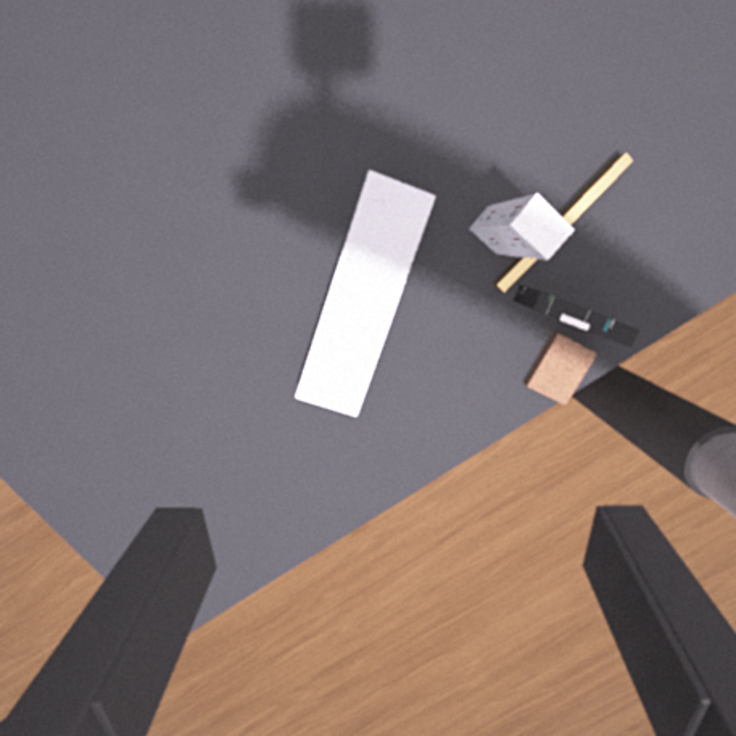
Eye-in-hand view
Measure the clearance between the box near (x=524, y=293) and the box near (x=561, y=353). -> 0.013m
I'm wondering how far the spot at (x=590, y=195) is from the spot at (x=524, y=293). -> 0.109m
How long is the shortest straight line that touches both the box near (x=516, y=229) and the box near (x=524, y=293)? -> 0.040m
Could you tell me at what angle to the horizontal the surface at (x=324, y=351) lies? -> 0°
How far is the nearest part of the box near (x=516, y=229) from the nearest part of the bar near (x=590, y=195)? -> 0.017m
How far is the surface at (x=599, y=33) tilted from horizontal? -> 0°
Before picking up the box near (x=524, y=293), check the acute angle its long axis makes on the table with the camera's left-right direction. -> 20°
